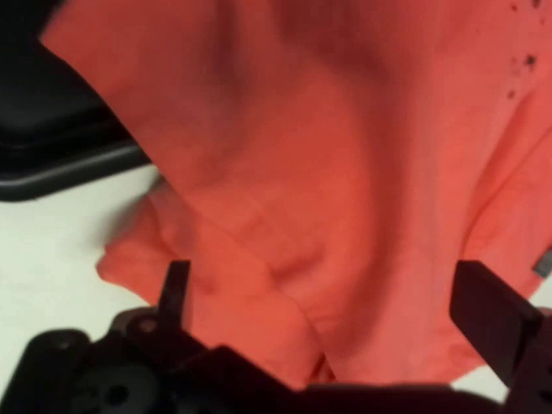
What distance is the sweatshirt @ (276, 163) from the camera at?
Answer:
The distance from the camera to the sweatshirt @ (276, 163) is 21.7 cm.
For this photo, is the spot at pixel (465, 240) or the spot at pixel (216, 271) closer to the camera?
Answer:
Of the spot at pixel (465, 240) and the spot at pixel (216, 271), the one in front from the camera's view is the spot at pixel (216, 271).
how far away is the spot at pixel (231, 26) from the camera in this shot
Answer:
The depth of the spot at pixel (231, 26) is 19.0 cm.
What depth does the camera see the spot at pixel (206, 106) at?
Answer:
The spot at pixel (206, 106) lies at roughly 19.8 cm from the camera.
